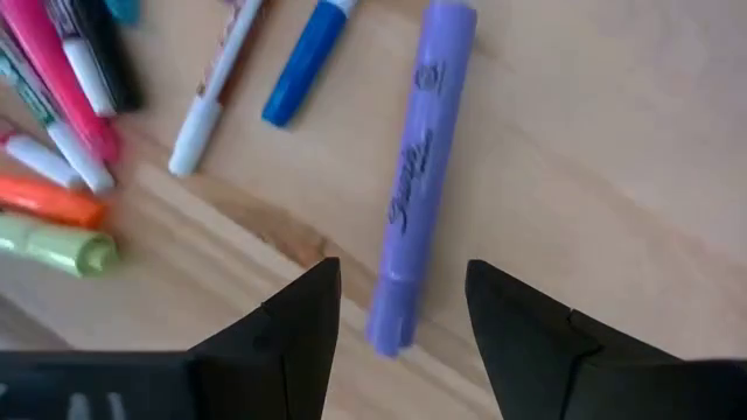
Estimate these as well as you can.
Q1. Which direction along each gripper axis, and how far, to get the fingertips on the purple marker?
A1. Approximately 0.4 cm right, 2.4 cm up and 2.8 cm forward.

